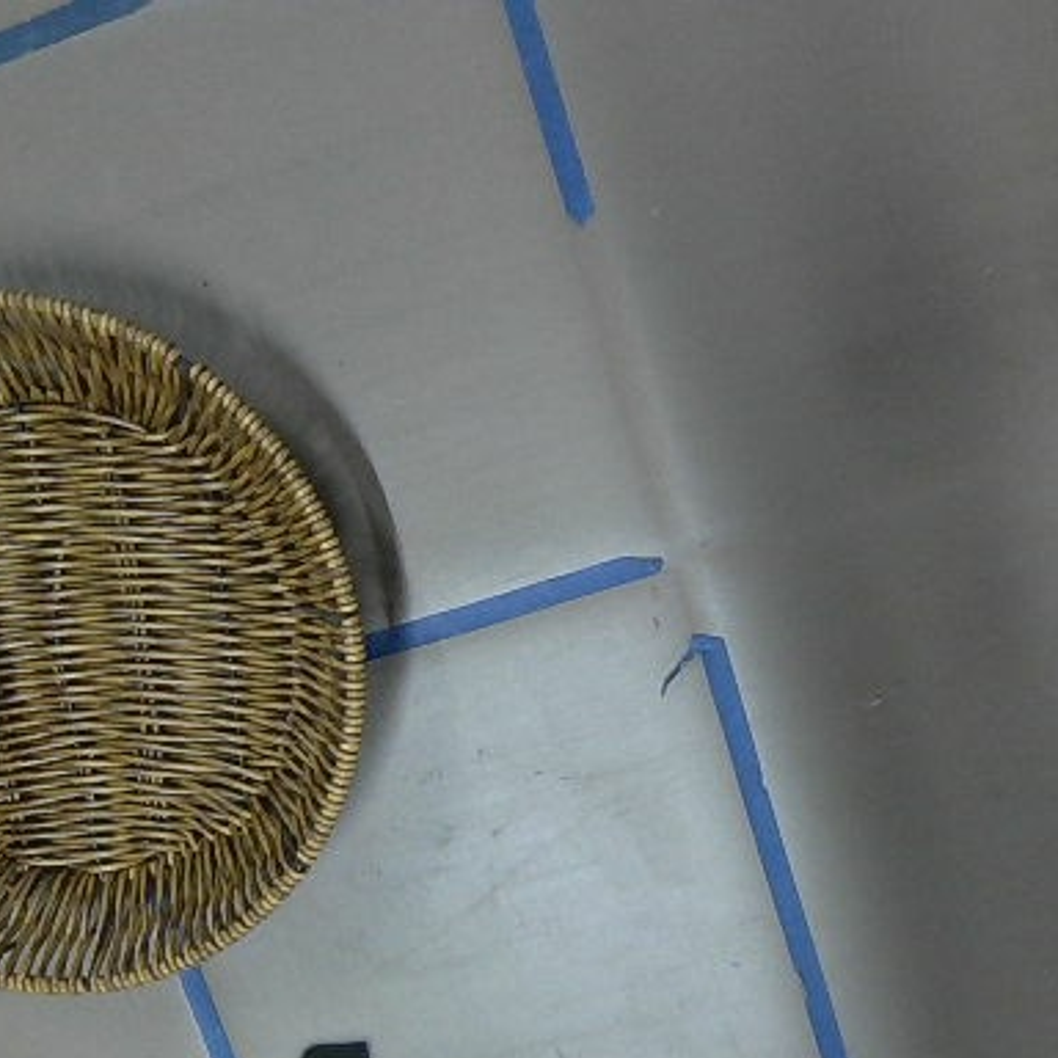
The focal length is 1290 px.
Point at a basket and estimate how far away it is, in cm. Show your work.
Pixel: (4, 469)
Endpoints: (55, 301), (55, 990)
Span in the image = 990 - 301 = 689 px
Actual span ≈ 25.0 cm
Depth = focal length · actual span / span in the image = 1290 · 25.0 / 689 = 46.8 cm
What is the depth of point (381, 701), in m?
0.487
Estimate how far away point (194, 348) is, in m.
0.463
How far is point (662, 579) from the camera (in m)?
0.471
